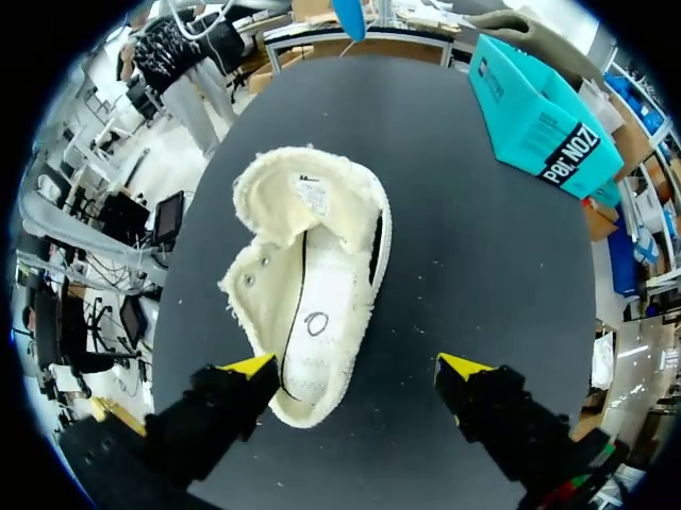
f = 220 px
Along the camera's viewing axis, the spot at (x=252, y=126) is 0.314 m out.
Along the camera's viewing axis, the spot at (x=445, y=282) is 0.224 m out.
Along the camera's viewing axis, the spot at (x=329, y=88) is 0.331 m out.
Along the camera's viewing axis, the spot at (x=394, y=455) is 0.180 m out.
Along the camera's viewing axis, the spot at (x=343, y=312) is 0.212 m out.
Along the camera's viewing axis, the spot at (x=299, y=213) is 0.153 m out.
